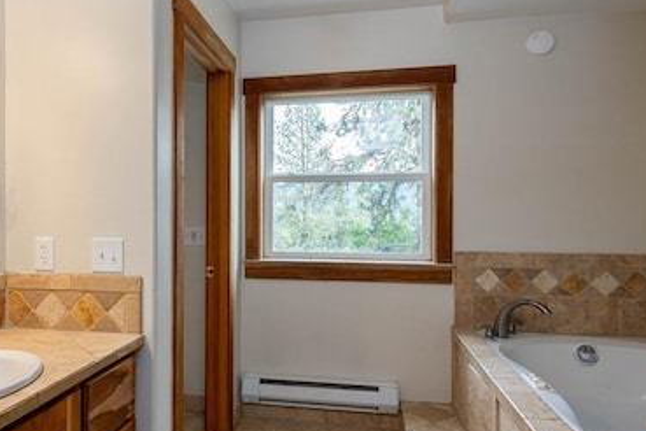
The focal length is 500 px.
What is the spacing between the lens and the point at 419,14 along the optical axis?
2.98m

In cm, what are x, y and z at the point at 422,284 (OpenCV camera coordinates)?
(54, 39, 297)

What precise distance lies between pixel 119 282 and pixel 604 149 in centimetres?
258

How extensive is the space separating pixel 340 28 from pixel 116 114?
5.64 feet

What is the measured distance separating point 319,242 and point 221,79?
1.13 meters

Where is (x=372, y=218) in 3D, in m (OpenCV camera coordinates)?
(0.27, 0.01, 3.08)

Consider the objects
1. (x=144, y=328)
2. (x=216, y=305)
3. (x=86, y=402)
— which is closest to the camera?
(x=86, y=402)

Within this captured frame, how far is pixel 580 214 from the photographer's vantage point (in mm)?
2934

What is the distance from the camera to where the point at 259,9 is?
285 cm

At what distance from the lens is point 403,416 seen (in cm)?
277

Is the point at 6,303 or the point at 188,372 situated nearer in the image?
the point at 6,303

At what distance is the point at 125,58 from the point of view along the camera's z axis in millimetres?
1673

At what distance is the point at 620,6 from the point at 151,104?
2.49 meters

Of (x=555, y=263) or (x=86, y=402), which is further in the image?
(x=555, y=263)

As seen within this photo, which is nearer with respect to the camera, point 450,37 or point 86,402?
point 86,402

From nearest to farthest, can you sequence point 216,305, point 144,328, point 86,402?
point 86,402 → point 144,328 → point 216,305

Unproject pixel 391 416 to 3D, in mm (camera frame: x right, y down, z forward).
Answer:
(361, 1129, 2923)

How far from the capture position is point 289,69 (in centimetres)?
301

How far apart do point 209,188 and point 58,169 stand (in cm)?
106

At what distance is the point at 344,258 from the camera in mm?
3066

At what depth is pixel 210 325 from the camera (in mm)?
2742

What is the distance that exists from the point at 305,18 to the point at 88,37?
62.5 inches

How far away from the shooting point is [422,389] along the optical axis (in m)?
2.97
